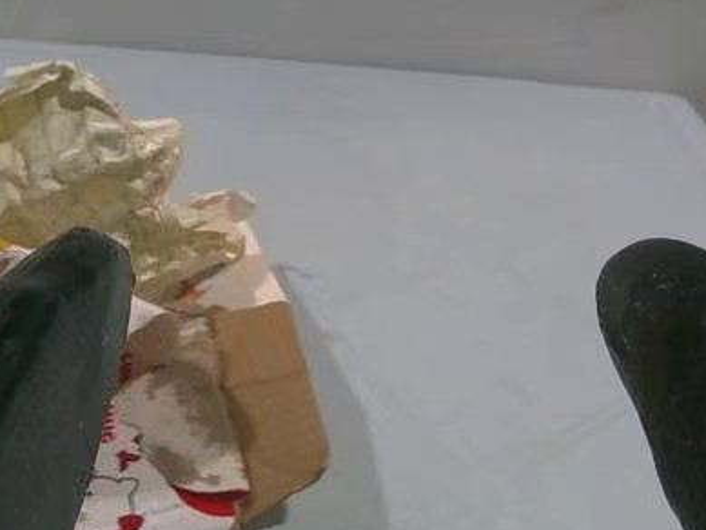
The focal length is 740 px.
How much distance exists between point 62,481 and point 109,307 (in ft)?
0.074

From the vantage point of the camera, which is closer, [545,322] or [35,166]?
[35,166]

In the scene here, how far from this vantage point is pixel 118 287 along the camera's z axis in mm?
96

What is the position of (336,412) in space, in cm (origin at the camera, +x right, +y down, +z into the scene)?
(-0.7, 5.3, 26.8)

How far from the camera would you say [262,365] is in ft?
0.796

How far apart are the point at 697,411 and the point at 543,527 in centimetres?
15.9

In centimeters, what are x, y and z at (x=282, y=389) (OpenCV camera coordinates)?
(-2.3, 3.9, 23.5)

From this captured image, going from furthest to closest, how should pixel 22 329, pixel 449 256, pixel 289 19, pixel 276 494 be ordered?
pixel 289 19 → pixel 449 256 → pixel 276 494 → pixel 22 329

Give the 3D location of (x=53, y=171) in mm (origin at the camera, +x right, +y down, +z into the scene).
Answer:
(-107, -33, 255)

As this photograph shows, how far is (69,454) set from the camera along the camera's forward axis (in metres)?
0.079

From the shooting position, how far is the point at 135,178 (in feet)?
0.878

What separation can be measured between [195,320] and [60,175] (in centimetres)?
7.1

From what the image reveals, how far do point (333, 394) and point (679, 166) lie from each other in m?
0.382

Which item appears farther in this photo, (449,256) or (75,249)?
(449,256)

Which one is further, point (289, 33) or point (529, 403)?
point (289, 33)

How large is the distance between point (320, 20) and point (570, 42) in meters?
0.278

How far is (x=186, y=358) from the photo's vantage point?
24.2cm

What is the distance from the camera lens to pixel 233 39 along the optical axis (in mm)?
828

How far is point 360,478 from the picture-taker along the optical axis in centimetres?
24.1

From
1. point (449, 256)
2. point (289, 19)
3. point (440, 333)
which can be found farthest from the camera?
point (289, 19)

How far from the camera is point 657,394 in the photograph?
3.59 inches

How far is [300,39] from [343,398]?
0.636 meters

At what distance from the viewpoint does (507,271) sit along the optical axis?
37.2 centimetres
